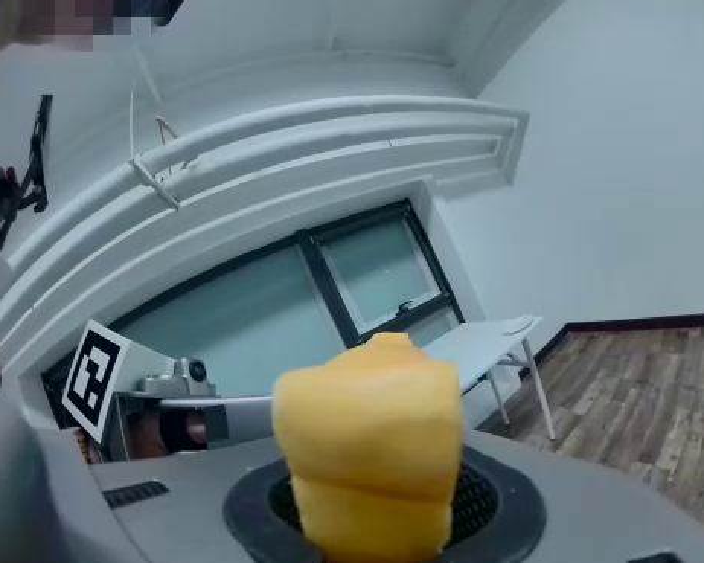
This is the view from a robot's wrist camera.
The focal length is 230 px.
i need the depth for the spot at (406, 243)
(Unit: feet) Return JSON. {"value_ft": 5.9}
Find the real distance, not the image one, between the spot at (566, 418) and the spot at (189, 240). (Unit: feet) Return JSON. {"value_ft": 8.0}
Which is the more faraway one, the spot at (532, 424) or the spot at (529, 403)? Return JSON. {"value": "spot at (529, 403)"}
At what distance from the camera does the spot at (392, 144) appear, in feet? Return JSON. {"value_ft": 4.7}
Give me the depth of the spot at (189, 240). (Unit: feet) Return JSON. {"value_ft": 4.0}
Compare the depth of the spot at (566, 418) and the spot at (424, 231); which is closer to the camera? Return JSON. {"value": "spot at (566, 418)"}
need distance the spot at (406, 243) to the spot at (392, 144)
(Unit: feet) Return JSON. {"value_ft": 2.4}
